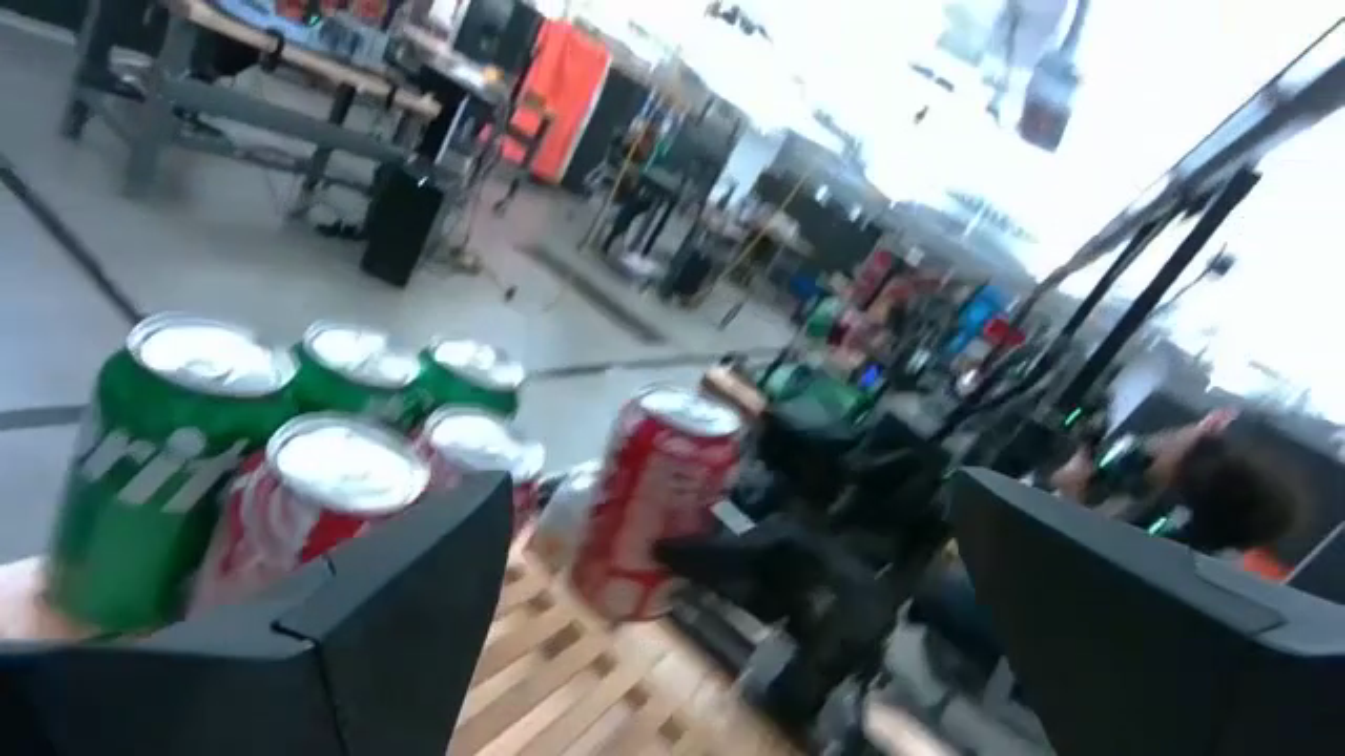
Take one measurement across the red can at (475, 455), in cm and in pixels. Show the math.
Physical size ≈ 5.7 cm
Opposite edges: (423, 427), (537, 490)
Size in pixels = √((537 - 423)² + (490 - 427)²) = 130 px
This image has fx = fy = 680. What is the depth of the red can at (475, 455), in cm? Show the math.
Distance from the camera = focal length · physical size / size in pixels = 680 · 5.7 / 130 = 29.8 cm
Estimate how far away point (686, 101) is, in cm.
513.4
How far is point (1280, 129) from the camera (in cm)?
212.7
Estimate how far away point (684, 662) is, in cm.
72.2
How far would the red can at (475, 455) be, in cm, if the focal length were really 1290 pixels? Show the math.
Distance from the camera = focal length · physical size / size in pixels = 1290 · 5.7 / 130 = 56.6 cm
